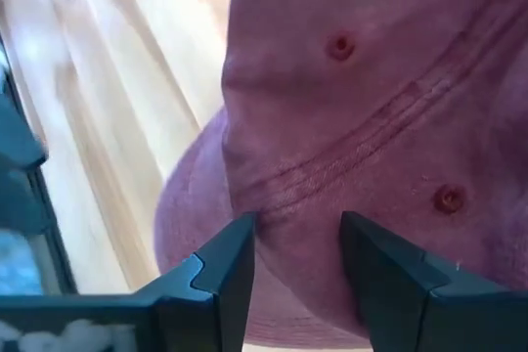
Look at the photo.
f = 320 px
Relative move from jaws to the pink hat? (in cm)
right 2.9; up 3.8; forward 0.1

